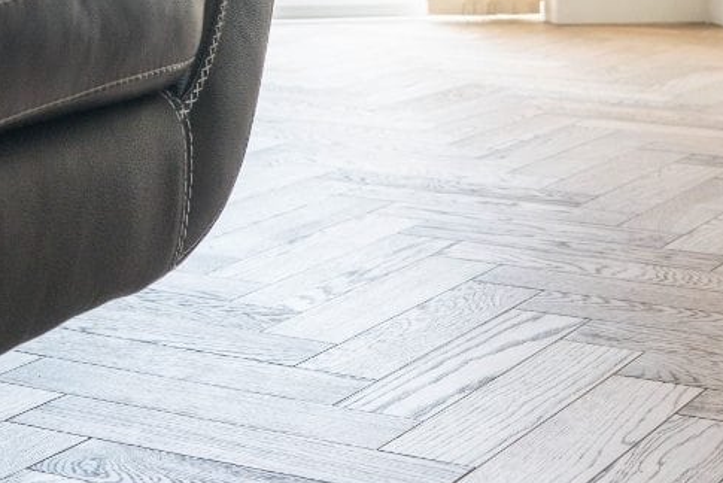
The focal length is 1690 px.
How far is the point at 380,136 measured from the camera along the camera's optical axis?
8.88ft

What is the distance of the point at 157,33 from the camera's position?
114 centimetres

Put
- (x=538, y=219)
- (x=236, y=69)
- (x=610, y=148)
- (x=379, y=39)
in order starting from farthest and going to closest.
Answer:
(x=379, y=39)
(x=610, y=148)
(x=538, y=219)
(x=236, y=69)

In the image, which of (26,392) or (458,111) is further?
(458,111)

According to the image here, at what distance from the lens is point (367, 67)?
3497 mm

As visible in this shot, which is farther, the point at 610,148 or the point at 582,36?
the point at 582,36

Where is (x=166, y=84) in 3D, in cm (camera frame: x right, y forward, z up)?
(-14, 120, 11)

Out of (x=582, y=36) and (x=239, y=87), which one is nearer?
(x=239, y=87)

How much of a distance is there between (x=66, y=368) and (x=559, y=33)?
2666mm

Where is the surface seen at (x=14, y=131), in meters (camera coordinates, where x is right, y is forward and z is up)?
(-0.22, 1.06, 0.07)

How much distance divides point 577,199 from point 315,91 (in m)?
1.06

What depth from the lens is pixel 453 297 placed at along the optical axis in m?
1.77

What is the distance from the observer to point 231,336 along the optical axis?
1.64 meters

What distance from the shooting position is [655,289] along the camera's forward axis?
1791mm

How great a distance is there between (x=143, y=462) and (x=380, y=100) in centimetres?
182

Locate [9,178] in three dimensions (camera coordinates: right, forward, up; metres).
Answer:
(-0.22, 1.04, 0.04)

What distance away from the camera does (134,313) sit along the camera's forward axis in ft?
5.68

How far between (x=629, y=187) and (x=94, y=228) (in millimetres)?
1305

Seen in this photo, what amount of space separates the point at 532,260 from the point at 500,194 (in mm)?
357

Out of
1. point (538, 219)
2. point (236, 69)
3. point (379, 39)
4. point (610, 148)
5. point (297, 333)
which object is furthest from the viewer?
point (379, 39)

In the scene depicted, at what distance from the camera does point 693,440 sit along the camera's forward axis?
1340mm

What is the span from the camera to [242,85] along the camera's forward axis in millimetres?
1278

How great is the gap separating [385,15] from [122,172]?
3.36 meters
